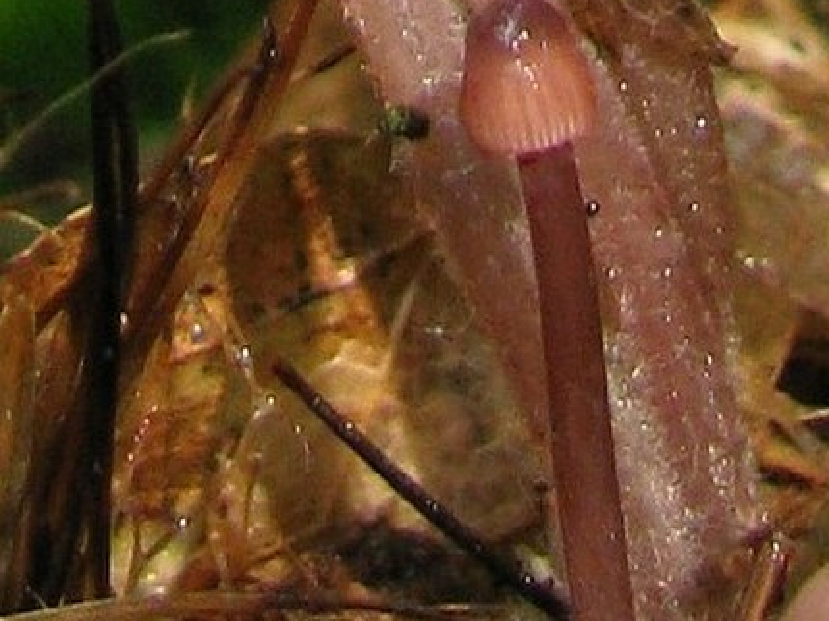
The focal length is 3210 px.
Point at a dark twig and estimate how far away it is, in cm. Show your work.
Position in the image: (421, 498)
Edge pixels: (270, 367), (567, 618)
Size in the image = √((567 - 270)² + (618 - 367)²) = 389 px
Actual size ≈ 1.3 cm
Distance = focal length · actual size / size in the image = 3210 · 1.3 / 389 = 10.7 cm
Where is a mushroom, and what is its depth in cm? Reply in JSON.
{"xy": [583, 450], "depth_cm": 9.5}
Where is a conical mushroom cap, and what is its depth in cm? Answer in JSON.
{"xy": [525, 80], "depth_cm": 8.9}
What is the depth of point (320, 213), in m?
0.120
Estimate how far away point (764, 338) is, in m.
0.122
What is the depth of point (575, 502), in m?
0.096
